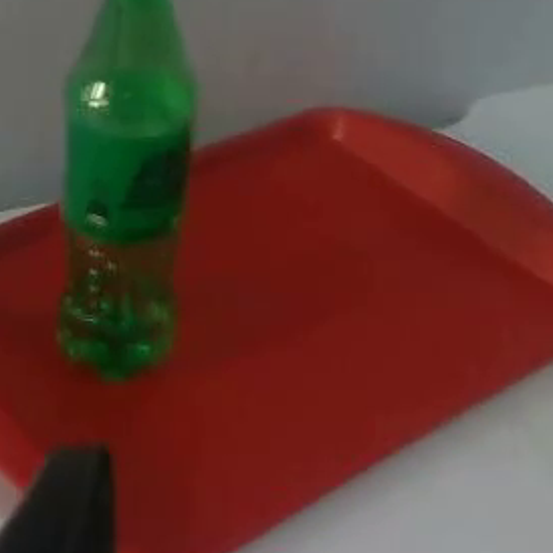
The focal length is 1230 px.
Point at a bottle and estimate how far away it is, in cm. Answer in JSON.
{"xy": [130, 87], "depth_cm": 53.9}
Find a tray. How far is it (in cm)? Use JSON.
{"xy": [376, 275], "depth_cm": 72.2}
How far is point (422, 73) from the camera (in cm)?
87.0
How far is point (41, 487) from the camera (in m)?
0.105
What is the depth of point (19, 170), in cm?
77.8
